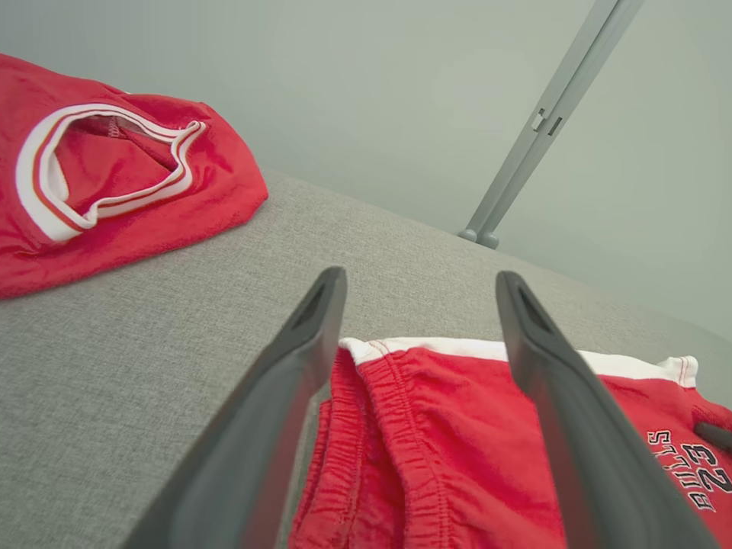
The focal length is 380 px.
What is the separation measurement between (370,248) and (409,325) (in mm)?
87

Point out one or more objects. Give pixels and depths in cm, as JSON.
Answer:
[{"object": "slanting grey post", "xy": [549, 114], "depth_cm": 58.4}]

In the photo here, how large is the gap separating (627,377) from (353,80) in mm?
540

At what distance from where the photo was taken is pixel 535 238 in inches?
28.84

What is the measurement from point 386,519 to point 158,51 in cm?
69.1

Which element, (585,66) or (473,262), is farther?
(585,66)

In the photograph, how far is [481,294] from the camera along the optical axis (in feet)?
1.076

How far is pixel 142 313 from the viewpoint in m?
0.207

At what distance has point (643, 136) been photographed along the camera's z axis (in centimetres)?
59.0

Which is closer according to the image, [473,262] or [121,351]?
[121,351]

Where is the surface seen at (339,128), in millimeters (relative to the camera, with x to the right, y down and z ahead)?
(-44, -246, 623)

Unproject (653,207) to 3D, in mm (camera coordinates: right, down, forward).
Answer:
(565, -131, 666)

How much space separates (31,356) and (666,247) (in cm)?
95.8

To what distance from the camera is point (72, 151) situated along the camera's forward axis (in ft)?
0.821

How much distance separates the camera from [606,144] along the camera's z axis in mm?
606

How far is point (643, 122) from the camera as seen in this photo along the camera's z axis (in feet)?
1.894

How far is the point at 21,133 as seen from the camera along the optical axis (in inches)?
9.09

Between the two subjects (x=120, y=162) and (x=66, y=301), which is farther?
(x=120, y=162)
